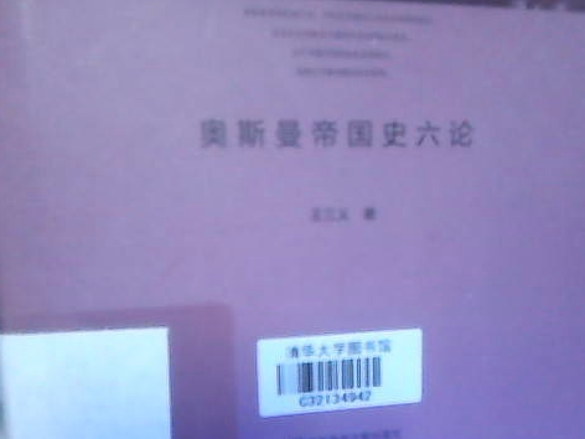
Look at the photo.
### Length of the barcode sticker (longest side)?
Approx. 41 mm

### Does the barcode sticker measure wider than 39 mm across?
No

